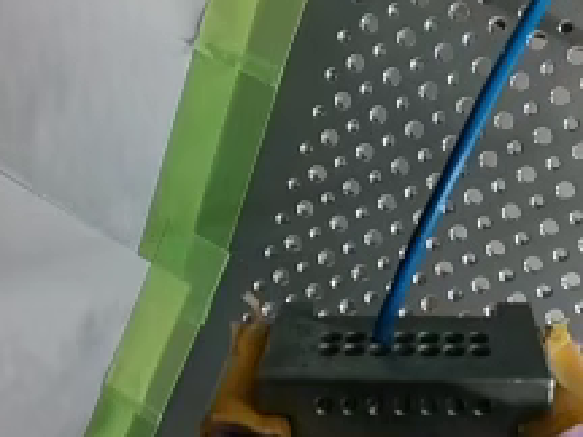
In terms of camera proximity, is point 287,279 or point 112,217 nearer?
point 287,279

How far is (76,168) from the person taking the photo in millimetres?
478

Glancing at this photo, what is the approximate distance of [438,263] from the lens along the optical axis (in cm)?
40.6

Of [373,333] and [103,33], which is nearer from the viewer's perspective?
[373,333]

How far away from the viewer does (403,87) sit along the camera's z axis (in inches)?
15.75

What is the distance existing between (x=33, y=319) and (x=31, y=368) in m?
0.031

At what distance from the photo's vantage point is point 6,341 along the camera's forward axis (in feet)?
1.700

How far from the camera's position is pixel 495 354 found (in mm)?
117

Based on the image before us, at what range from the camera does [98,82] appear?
464 mm

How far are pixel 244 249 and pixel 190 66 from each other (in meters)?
0.101

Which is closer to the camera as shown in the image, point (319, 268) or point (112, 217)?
point (319, 268)

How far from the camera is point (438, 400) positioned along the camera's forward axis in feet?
0.373

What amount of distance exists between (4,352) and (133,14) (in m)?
0.222

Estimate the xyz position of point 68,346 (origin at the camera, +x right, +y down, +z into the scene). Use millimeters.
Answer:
(-130, 76, 499)

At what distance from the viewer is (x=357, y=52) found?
0.406 m

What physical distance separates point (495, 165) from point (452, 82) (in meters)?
0.046

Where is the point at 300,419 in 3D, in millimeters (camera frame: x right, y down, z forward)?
(1, 29, 118)

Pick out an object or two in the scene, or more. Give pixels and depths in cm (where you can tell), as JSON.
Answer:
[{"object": "connector", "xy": [403, 349], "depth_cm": 12.1}, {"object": "blue cable", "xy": [479, 122]}]
